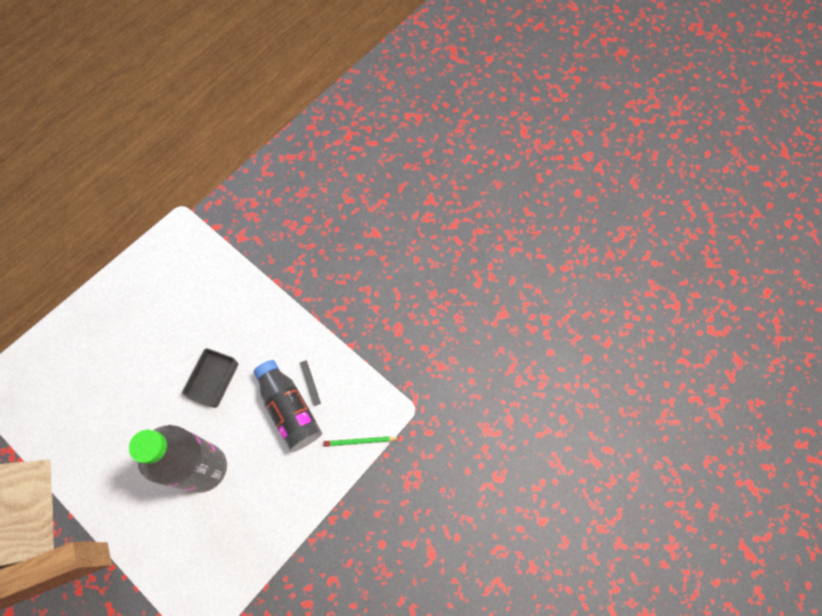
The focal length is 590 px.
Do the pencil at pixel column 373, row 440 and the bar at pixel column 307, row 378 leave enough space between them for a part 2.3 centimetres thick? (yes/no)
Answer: yes
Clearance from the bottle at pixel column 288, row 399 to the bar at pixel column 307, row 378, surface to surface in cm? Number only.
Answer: 1.0
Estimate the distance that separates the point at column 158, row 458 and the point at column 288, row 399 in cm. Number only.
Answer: 17.6
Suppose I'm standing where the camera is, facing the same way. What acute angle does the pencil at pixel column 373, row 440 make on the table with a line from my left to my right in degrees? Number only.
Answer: 5
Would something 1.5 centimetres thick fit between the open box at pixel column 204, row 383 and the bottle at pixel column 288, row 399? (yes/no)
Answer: yes
